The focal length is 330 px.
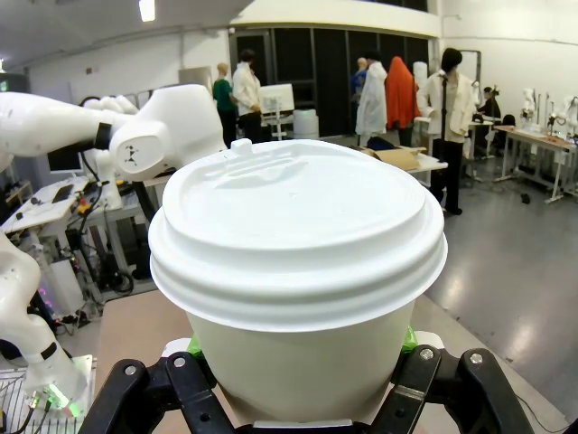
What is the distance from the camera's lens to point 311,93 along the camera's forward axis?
6619mm

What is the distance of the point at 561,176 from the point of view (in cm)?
363.2

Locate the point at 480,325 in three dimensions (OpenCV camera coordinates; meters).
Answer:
(1.235, 0.649, 1.813)

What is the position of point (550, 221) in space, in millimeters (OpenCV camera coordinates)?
(3024, -31, 2949)

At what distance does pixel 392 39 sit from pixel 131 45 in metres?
5.624

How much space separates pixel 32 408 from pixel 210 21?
6.147 meters

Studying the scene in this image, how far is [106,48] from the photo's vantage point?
15.660 feet

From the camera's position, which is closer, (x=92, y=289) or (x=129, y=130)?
(x=129, y=130)

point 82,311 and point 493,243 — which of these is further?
point 493,243

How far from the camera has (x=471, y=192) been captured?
3894 millimetres

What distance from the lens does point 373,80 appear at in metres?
3.296

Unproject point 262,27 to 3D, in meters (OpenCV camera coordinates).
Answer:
(-0.532, -3.926, 5.745)

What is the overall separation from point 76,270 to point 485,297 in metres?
3.025

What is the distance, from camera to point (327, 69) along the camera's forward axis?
6498 millimetres

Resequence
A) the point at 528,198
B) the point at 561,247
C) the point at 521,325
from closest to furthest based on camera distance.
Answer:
1. the point at 521,325
2. the point at 561,247
3. the point at 528,198

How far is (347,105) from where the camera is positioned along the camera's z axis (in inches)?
275.51

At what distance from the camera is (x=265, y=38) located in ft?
19.239

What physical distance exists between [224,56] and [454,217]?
507.7 centimetres

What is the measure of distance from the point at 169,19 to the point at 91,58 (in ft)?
5.726

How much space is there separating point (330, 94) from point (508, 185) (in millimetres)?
4236

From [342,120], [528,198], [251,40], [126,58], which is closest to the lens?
[528,198]

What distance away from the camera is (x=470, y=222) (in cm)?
310.7

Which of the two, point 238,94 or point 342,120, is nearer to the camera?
point 238,94
